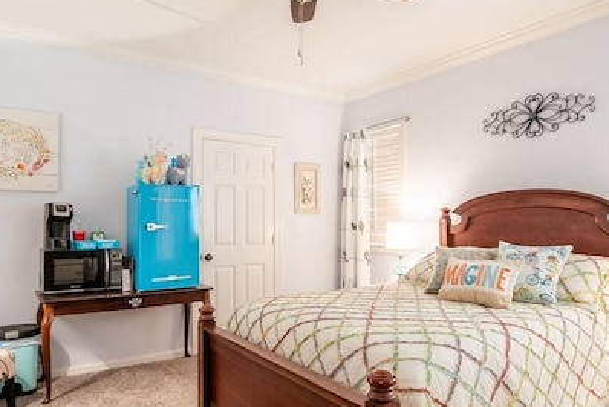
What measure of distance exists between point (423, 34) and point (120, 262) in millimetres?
2923

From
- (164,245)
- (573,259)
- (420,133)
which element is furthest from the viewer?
(420,133)

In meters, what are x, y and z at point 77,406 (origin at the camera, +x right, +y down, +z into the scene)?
(-1.50, 1.35, 3.04)

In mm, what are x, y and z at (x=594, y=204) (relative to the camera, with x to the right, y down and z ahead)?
(1966, 7, 3004)

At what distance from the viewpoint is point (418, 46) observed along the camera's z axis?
12.7 ft

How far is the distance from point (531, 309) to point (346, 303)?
99 centimetres

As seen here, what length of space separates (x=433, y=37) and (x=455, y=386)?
2945 mm

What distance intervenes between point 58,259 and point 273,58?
7.87ft

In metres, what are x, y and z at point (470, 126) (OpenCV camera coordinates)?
(1.45, -0.67, 3.95)

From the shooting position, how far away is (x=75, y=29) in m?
3.60

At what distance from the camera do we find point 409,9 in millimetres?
3218

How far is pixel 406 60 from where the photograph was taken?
4.21 m

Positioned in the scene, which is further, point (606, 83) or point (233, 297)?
point (233, 297)

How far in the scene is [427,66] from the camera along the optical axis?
428 centimetres

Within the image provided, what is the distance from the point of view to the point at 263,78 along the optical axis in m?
4.71

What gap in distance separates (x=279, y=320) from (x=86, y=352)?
2312 millimetres

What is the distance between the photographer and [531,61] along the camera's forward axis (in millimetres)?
3512

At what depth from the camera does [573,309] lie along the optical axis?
7.91ft

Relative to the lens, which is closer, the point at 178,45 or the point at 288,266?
the point at 178,45

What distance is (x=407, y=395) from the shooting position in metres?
1.48

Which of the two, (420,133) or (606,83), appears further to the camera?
(420,133)

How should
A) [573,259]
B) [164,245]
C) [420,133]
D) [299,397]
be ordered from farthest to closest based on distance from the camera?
1. [420,133]
2. [164,245]
3. [573,259]
4. [299,397]

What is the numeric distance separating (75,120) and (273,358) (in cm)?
281
